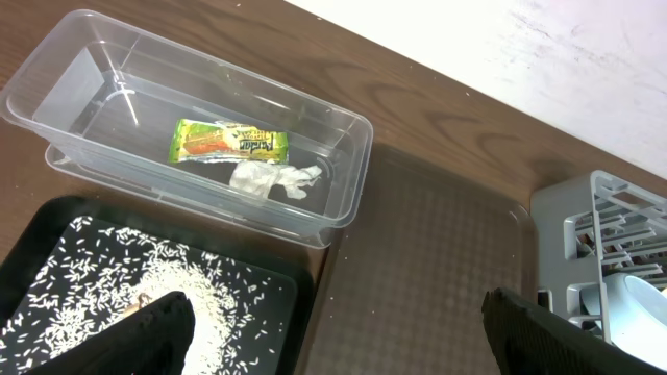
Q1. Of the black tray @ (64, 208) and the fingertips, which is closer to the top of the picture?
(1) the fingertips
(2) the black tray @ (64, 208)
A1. 2

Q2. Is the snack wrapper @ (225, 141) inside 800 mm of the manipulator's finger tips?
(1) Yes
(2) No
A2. 1

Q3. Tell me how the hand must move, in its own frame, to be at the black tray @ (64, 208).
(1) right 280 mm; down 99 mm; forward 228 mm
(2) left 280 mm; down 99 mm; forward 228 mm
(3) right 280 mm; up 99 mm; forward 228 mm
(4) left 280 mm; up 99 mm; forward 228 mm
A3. 2

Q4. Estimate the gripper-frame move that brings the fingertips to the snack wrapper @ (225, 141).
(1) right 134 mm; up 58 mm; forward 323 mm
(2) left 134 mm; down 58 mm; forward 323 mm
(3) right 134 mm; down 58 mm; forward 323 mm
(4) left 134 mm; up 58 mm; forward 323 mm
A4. 2

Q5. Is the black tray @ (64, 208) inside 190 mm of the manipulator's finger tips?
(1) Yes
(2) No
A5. 2

